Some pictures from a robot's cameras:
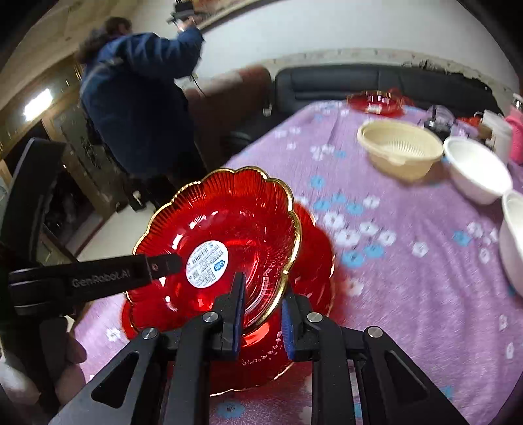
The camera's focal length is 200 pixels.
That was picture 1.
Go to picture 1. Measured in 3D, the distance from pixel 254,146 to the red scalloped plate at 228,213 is 10.6 inches.
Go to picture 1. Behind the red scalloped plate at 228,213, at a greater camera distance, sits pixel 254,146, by 8.6 inches.
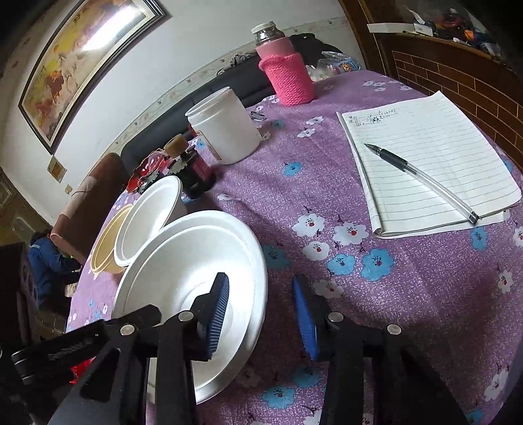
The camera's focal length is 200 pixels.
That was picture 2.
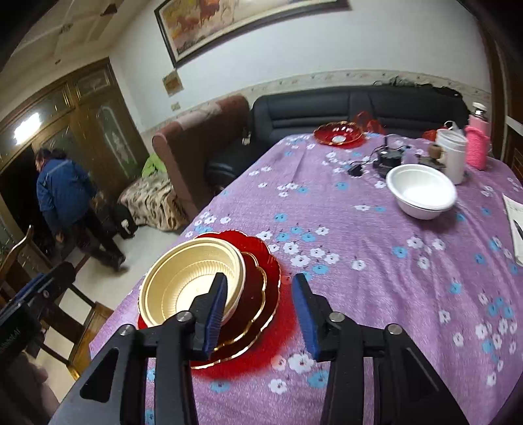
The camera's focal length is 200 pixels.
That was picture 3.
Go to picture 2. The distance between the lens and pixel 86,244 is 39.8 inches.
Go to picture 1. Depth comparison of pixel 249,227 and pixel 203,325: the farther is pixel 249,227.
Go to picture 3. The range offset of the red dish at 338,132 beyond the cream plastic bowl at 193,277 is 12.0 inches.
